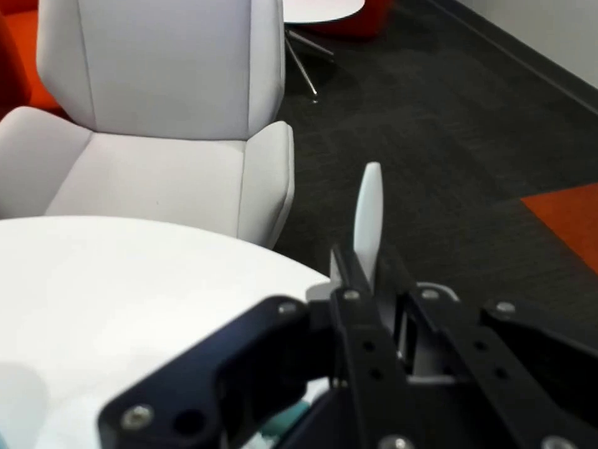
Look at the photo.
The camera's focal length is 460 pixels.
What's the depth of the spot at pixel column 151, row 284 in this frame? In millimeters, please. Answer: 455 millimeters
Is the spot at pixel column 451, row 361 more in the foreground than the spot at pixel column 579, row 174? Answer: yes
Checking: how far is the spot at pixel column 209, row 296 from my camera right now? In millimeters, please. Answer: 451 millimeters
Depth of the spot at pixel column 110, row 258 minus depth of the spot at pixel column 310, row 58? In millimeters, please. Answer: -1974 millimeters
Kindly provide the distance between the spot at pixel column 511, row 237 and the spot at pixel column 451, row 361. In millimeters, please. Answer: 1649 millimeters
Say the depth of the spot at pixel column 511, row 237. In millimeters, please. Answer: 1595 millimeters
